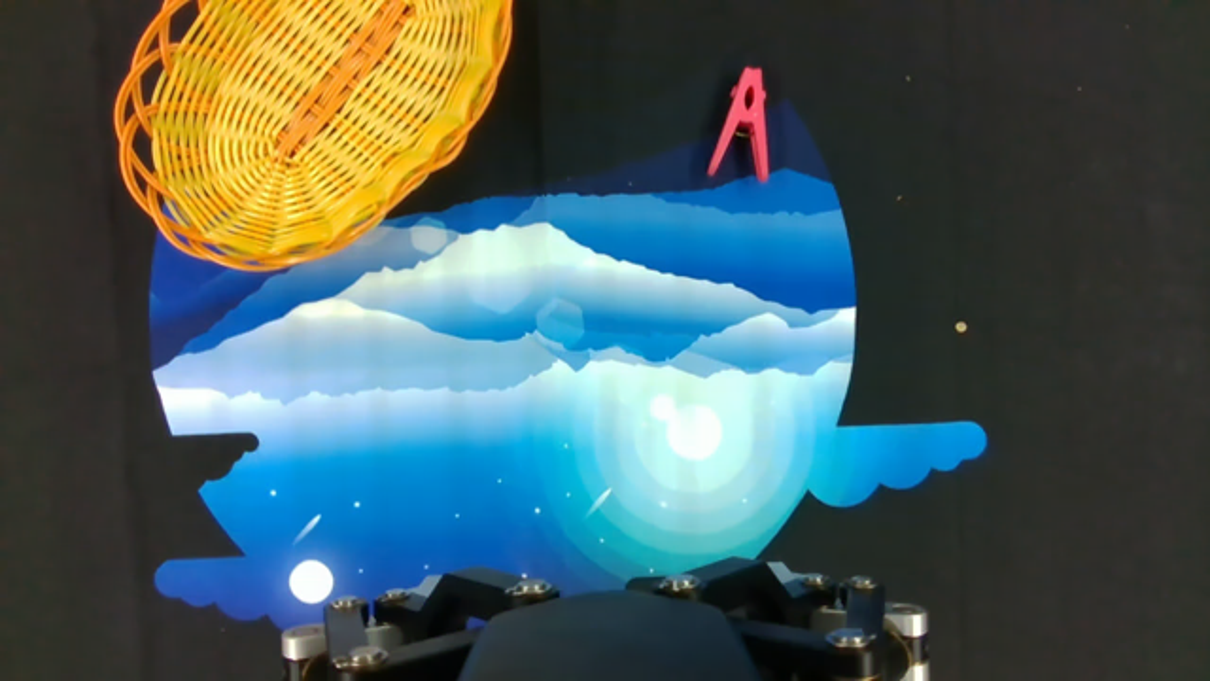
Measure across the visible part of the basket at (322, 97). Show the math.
Physical size: about 15.6 cm
Edge pixels: (118, 135), (466, 135)
Size in pixels = 466 - 118 = 348 px
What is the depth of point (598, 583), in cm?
44.9
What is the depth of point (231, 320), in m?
0.445
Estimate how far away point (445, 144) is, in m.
0.416
